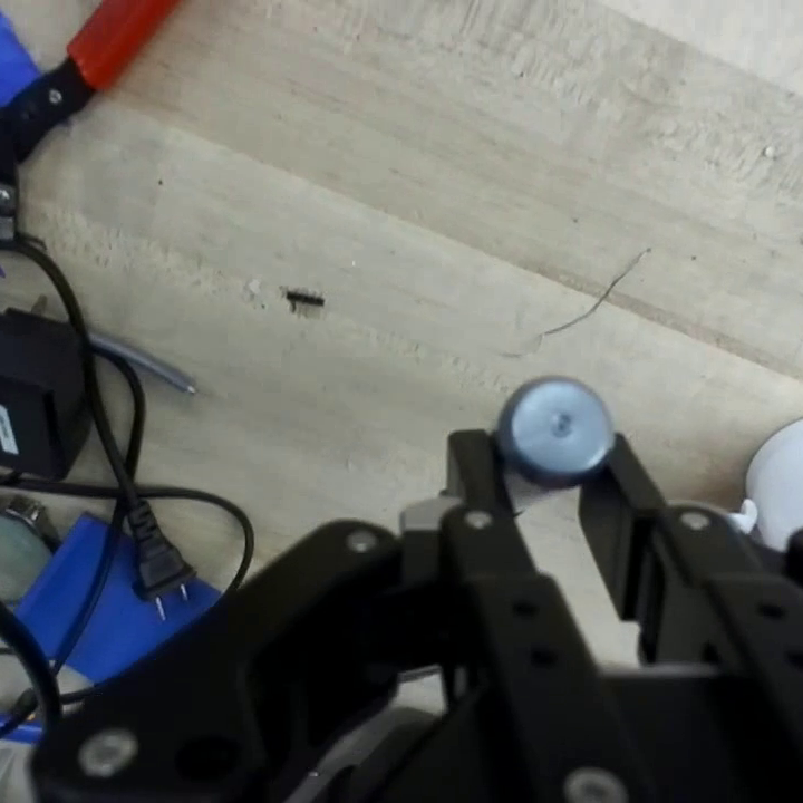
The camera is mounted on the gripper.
To put the black adapter at the image centre by sliding the object itself, should it move left or right? Return JSON. -> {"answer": "right"}
If this photo were rotated 90 degrees counterclockwise, would the black adapter end up nearer the bottom or top? Return JSON. -> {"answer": "bottom"}
